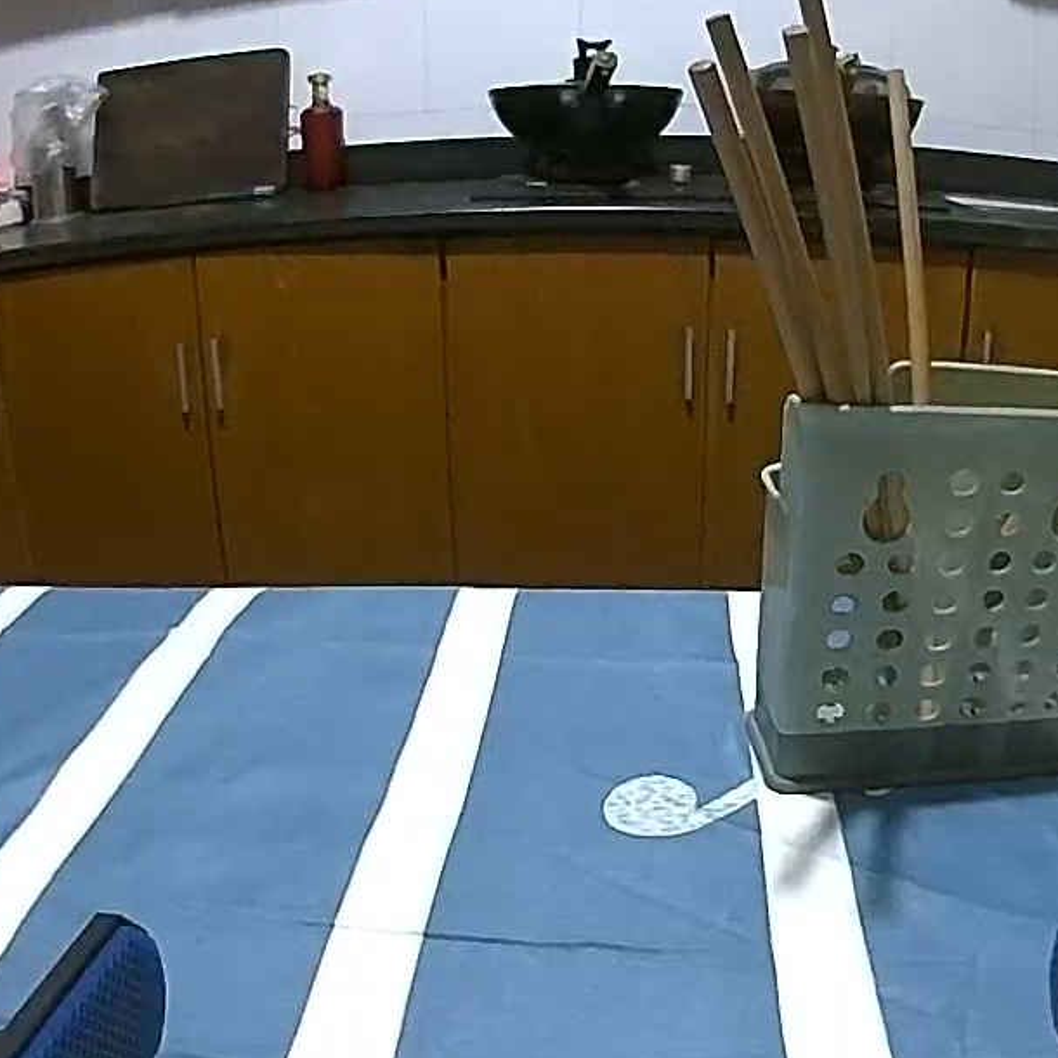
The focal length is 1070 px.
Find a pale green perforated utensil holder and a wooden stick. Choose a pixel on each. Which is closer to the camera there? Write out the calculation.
Pale green perforated utensil holder: pixel (944, 552), depth: about 34.0 cm
Wooden stick: pixel (790, 300), depth: about 29.0 cm
Compare the depths: 29.0 < 34.0
Closer: wooden stick
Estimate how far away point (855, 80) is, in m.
1.470
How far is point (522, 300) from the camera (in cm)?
144.6
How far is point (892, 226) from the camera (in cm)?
139.8
